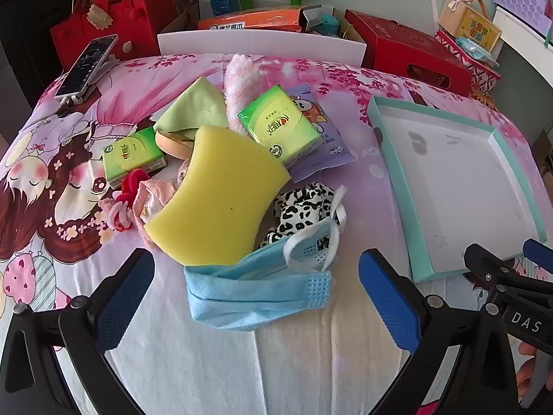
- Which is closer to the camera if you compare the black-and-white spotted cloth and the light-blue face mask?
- The light-blue face mask
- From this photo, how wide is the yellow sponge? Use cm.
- 6.0 centimetres
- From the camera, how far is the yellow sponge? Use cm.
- 14.9 centimetres
